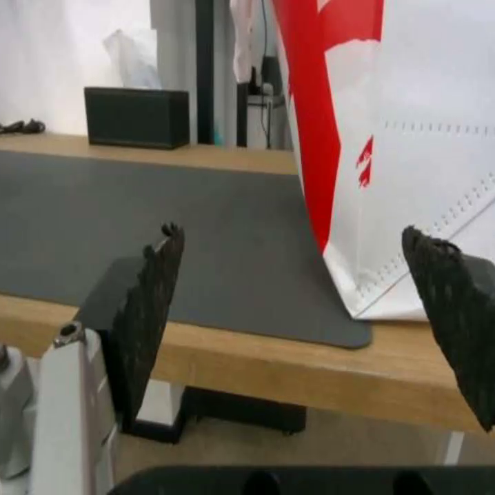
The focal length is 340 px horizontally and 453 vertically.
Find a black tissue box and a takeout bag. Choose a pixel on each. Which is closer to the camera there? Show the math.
Black tissue box: at (125, 116), depth ≈ 74.7 cm
Takeout bag: at (442, 113), depth ≈ 19.6 cm
Compare the depths: 19.6 < 74.7
Answer: takeout bag
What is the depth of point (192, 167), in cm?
60.5
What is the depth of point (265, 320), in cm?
22.9
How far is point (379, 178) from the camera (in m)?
0.209
